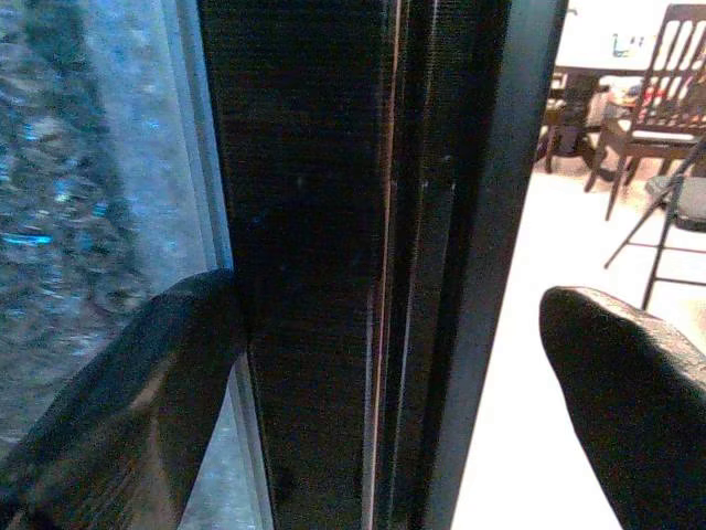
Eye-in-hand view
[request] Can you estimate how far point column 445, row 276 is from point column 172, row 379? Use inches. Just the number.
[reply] 2.2
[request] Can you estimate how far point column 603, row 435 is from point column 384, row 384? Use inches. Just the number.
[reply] 1.8
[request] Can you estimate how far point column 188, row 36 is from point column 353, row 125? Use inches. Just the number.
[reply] 1.2
